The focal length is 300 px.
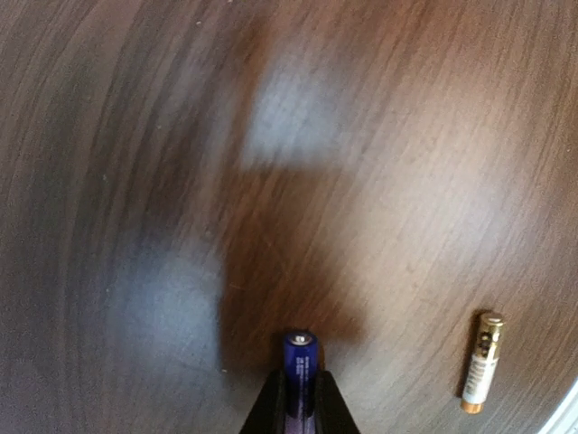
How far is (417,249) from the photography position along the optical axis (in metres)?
0.09

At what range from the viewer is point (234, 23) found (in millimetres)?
75

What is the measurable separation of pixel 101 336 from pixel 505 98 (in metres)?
0.17

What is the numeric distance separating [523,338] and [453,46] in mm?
117

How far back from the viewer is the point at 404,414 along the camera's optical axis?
0.10 meters

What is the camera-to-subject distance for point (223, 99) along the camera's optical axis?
0.08 meters

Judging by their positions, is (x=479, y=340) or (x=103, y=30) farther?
(x=479, y=340)

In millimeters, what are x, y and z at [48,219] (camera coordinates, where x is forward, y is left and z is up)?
(83, 88, 2)

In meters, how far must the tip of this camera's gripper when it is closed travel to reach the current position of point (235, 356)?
0.02

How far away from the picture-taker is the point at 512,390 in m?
0.10

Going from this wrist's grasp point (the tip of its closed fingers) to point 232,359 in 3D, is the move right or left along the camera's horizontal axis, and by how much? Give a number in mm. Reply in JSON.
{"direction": "left", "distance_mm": 23}

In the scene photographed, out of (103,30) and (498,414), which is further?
(498,414)

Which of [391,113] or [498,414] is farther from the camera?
[498,414]

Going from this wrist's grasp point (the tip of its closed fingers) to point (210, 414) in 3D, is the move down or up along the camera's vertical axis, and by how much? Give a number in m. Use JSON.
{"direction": "down", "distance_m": 0.019}

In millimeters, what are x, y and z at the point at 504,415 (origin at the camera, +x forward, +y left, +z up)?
(107, -104, -94)

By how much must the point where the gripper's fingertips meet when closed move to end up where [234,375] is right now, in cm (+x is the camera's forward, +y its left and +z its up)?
(0.2, 2.3, 0.2)

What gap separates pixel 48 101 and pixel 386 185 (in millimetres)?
118

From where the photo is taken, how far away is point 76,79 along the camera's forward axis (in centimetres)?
7.5

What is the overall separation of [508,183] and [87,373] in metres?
0.18

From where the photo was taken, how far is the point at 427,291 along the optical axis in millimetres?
92

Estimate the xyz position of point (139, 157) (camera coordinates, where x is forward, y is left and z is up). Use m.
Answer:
(0.081, 0.047, 0.020)

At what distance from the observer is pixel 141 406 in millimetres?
97

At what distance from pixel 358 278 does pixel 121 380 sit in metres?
0.10

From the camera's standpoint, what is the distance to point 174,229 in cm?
8.5

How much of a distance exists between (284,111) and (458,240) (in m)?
0.07
